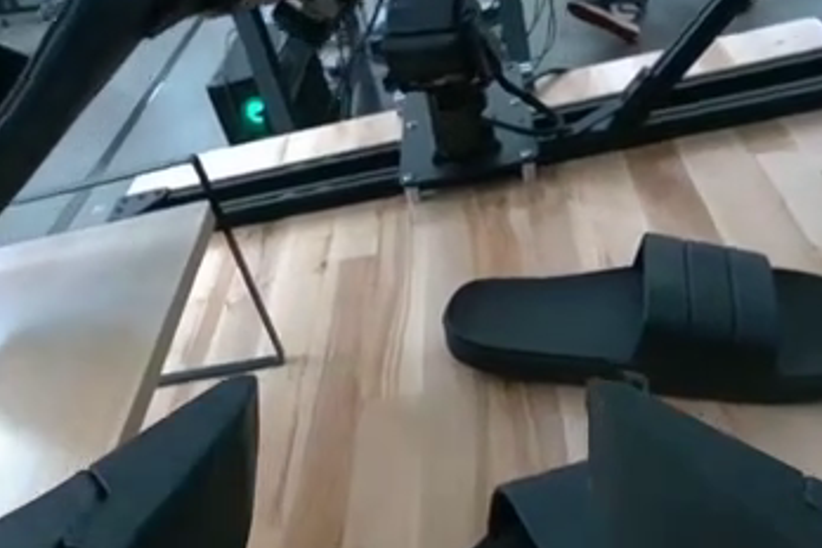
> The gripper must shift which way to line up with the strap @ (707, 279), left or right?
Right
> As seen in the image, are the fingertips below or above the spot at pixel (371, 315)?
Below
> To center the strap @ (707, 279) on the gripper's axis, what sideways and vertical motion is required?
Right 19.5 cm; down 9.9 cm
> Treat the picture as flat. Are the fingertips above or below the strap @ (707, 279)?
Below
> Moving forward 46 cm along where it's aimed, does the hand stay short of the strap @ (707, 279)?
No
